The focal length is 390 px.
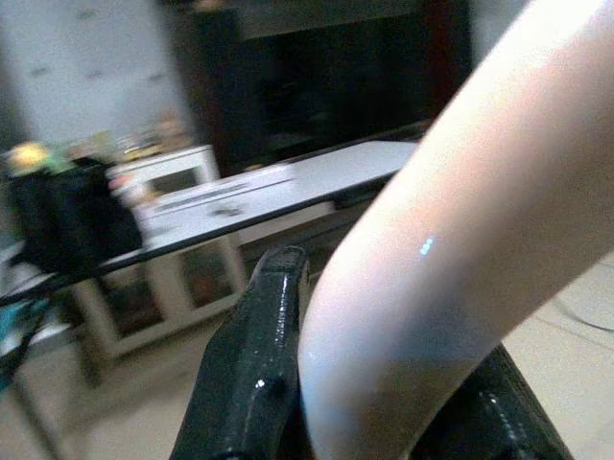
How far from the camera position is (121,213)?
0.955 meters

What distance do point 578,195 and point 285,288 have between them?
4.6 cm

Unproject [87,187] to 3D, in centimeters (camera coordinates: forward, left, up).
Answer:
(89.3, 50.3, 8.7)

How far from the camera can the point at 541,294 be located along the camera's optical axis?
5.8cm

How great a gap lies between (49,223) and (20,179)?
4.38 inches

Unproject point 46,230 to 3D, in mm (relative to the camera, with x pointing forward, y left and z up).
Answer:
(865, 579, -12)

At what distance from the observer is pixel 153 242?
1065 mm

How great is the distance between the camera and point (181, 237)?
1.080m

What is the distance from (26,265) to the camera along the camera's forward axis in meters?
0.929

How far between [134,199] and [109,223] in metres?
0.090

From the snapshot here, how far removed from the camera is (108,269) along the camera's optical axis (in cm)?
92.7

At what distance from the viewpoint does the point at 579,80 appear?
0.157 ft

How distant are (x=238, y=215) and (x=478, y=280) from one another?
1.161 m

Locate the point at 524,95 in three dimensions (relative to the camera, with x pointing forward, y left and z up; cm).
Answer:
(5.1, -2.8, 1.7)

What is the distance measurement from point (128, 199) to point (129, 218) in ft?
0.152

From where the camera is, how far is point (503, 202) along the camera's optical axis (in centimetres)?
5.1

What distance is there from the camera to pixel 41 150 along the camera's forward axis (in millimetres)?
915

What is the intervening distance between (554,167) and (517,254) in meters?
0.012

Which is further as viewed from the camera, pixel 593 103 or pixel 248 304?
pixel 248 304
